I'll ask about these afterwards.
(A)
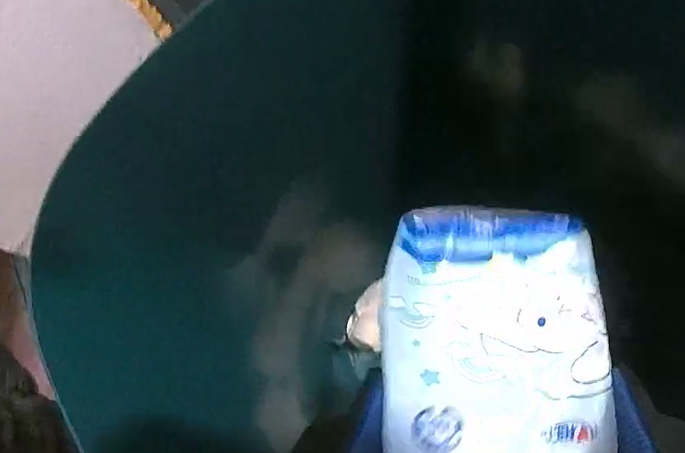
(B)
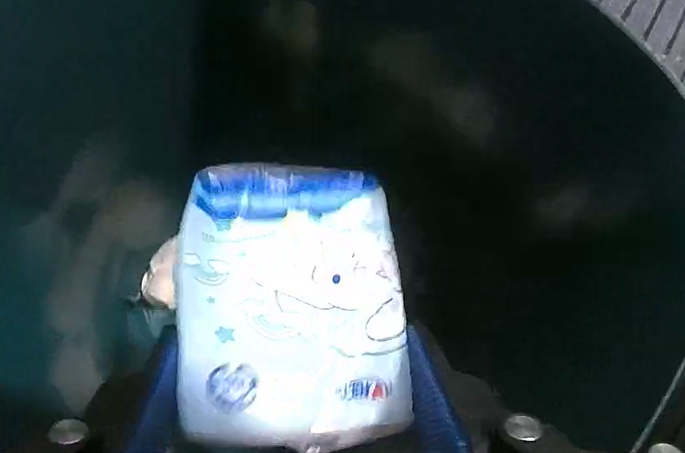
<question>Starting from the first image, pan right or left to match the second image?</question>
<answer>Right</answer>
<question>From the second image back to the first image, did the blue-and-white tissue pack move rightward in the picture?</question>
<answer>Yes</answer>
